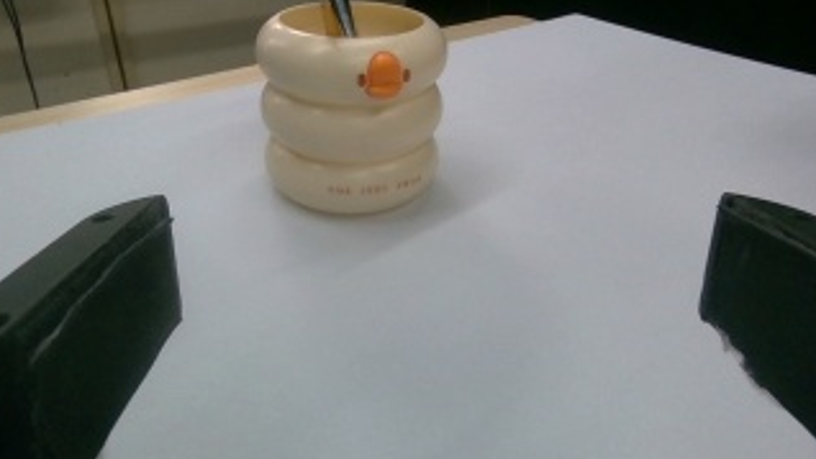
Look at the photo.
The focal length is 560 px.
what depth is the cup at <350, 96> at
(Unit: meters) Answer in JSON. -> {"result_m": 0.268}
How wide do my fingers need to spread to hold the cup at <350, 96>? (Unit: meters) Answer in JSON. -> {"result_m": 0.095}
